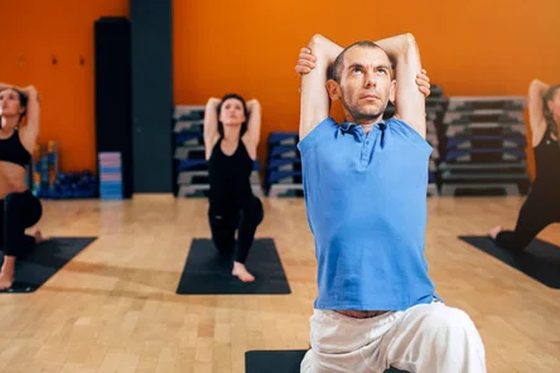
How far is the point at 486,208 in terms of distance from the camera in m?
6.38

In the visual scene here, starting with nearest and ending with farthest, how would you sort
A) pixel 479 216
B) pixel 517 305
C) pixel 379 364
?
1. pixel 379 364
2. pixel 517 305
3. pixel 479 216

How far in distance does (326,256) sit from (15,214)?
2355 millimetres

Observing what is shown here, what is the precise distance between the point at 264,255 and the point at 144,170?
10.7 ft

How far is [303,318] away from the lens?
2.98 metres

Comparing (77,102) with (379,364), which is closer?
(379,364)

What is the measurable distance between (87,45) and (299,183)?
110 inches

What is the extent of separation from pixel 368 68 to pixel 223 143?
2.36 meters

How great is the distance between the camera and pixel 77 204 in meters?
6.59

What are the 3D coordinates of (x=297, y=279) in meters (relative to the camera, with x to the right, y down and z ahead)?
(0.09, 0.52, 3.70)

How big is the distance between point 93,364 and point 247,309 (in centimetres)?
89

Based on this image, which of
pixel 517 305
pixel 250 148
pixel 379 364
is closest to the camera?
pixel 379 364

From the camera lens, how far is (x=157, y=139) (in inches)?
280

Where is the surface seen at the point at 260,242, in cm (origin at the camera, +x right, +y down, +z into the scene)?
(-14, 40, 468)

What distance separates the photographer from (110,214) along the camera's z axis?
595 cm

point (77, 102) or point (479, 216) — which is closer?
point (479, 216)

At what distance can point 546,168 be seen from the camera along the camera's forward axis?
13.1ft

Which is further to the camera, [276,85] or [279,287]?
[276,85]

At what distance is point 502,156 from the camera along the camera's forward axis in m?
7.36

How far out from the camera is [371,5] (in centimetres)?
749

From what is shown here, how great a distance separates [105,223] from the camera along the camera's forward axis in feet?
18.0

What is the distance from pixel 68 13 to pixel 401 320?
6.61m

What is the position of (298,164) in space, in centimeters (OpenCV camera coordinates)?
(20, -24, 730)
